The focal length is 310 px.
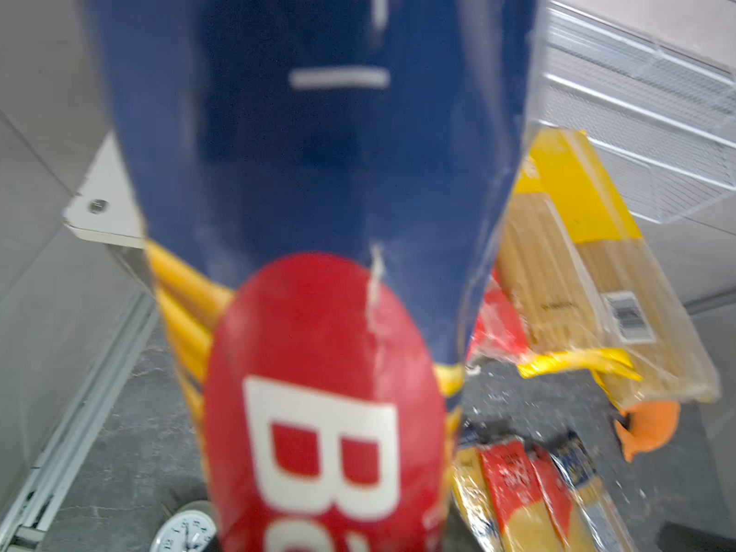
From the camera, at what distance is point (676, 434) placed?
0.69 meters

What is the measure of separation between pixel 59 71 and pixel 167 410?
435 millimetres

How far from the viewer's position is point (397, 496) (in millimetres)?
58

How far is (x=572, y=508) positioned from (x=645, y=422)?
9.47 inches

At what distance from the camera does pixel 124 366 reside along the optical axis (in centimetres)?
47.3

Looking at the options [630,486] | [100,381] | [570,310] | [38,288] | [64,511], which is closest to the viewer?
[570,310]

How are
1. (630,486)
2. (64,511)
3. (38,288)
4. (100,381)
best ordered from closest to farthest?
(38,288), (64,511), (100,381), (630,486)

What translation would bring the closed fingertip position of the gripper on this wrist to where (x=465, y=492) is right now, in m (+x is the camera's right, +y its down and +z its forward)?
(0.158, 0.268, 0.413)

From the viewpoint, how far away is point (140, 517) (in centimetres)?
41.2

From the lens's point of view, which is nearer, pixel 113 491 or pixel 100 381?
pixel 113 491

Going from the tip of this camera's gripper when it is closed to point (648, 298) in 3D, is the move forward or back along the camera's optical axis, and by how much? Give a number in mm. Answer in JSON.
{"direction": "forward", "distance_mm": 169}

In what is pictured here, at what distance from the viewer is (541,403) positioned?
63.3 centimetres

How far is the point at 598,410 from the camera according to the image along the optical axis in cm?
65.9

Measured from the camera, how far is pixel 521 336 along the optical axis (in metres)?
0.22

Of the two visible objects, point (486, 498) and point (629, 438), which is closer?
point (486, 498)

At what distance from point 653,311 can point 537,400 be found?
1.427 ft

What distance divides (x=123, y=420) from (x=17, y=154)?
355mm

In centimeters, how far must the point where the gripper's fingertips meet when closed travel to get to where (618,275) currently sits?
28.0

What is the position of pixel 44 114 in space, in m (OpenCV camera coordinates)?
(-0.354, -0.164, 0.305)

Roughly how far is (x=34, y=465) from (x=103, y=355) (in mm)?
154

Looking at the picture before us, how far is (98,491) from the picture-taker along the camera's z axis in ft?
1.35

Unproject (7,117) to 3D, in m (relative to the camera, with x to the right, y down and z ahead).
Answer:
(-0.357, -0.145, 0.273)

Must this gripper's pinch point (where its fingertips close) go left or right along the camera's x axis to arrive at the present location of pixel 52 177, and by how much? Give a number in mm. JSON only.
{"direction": "left", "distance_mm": 369}

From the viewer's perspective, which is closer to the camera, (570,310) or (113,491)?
(570,310)

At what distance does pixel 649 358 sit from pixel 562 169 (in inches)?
6.81

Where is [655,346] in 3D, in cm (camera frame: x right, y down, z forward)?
(21.4, 4.8, 24.9)

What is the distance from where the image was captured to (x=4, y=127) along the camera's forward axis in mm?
273
